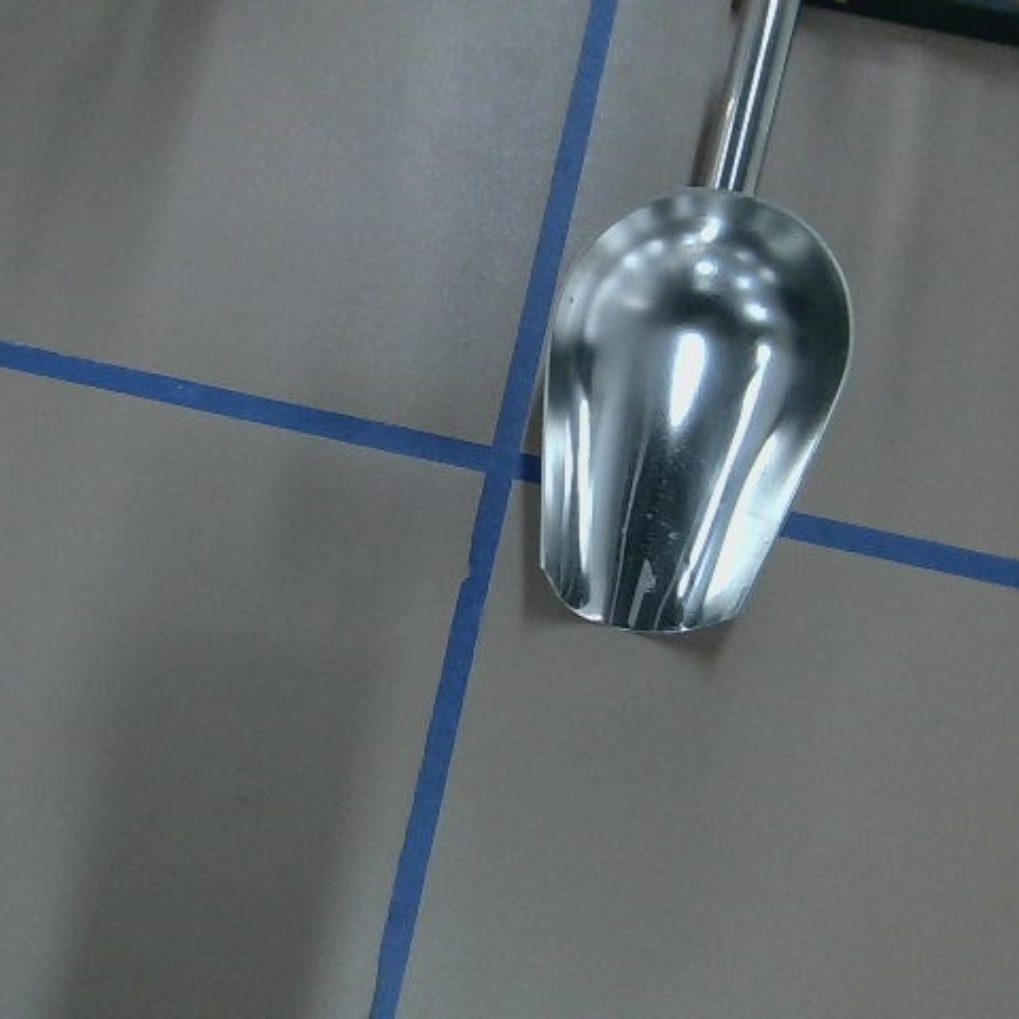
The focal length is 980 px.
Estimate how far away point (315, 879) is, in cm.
33.8
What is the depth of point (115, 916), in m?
0.339
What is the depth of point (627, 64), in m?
0.371
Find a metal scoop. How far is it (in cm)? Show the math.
Position in the image: (699, 319)
Edges: (558, 304), (850, 325)
Size in the image = √((850 - 558)² + (325 - 304)²) = 293 px
Actual size ≈ 9.2 cm
Depth = focal length · actual size / size in the image = 980 · 9.2 / 293 = 30.8 cm
